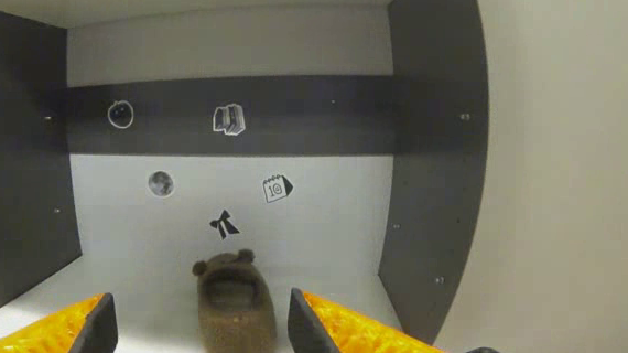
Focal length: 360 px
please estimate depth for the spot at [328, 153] 49.1 centimeters
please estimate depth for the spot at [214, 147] 47.6 centimeters
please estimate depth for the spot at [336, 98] 47.6 centimeters
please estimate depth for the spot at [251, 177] 48.9 centimeters
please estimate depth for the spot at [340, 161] 49.4 centimeters
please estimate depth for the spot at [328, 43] 46.2 centimeters
